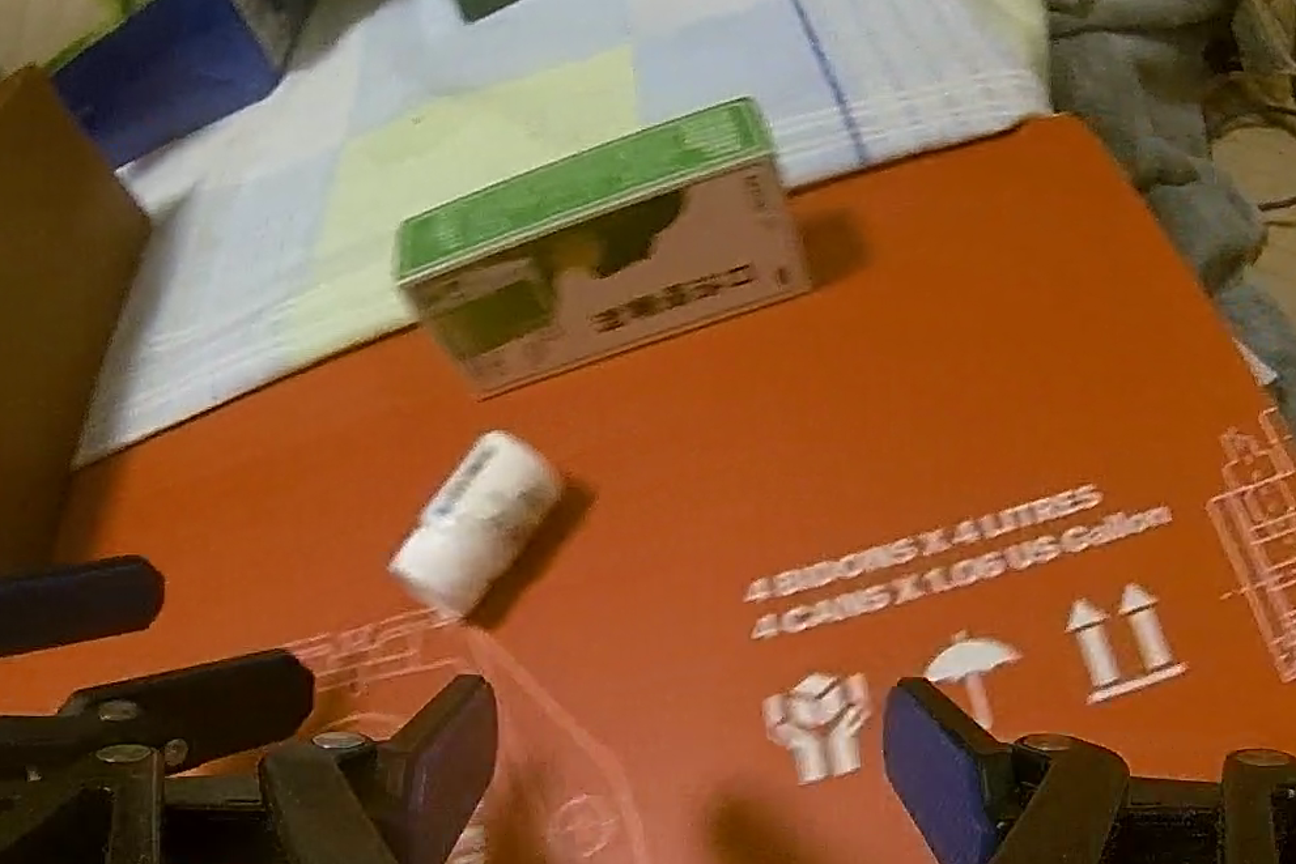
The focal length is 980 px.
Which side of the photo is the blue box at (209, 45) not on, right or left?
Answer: right
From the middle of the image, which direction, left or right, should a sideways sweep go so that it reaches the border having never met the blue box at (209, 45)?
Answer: right
